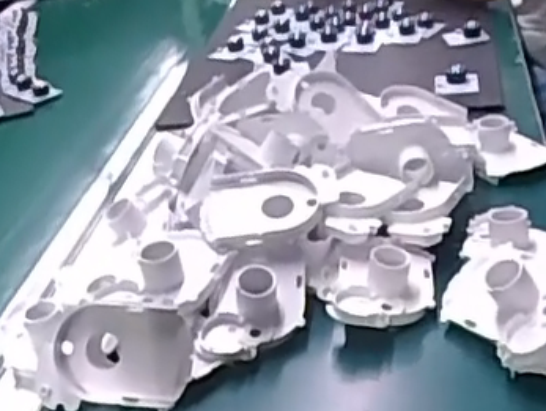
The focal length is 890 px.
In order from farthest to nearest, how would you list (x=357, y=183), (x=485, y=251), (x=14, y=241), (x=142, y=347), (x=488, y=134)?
(x=14, y=241) → (x=488, y=134) → (x=357, y=183) → (x=485, y=251) → (x=142, y=347)

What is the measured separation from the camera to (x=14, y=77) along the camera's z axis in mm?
1069

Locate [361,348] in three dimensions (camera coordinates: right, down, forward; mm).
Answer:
(57, 93, 579)

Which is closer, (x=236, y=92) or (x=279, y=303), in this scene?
(x=279, y=303)

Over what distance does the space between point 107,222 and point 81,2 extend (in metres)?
0.85

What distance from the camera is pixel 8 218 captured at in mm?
1032

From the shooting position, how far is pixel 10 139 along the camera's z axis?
39.81 inches

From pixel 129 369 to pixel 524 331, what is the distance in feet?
0.79

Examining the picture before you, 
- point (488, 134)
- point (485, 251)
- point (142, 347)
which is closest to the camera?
point (142, 347)

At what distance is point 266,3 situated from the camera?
3.814ft

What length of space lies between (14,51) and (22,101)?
0.16 meters

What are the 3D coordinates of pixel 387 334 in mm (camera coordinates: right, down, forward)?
(75, 84, 582)

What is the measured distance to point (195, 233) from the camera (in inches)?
24.84

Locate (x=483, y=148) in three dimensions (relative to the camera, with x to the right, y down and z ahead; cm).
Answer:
(17.8, -4.8, 75.4)

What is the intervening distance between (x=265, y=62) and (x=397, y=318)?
514mm

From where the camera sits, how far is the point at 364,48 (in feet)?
3.42

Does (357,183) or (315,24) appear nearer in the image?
(357,183)

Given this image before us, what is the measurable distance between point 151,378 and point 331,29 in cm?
63.7

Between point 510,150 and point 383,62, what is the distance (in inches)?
12.07

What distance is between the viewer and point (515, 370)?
52.3 centimetres

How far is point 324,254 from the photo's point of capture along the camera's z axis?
62.9cm

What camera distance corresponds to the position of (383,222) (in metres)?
0.64

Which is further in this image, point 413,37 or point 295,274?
point 413,37
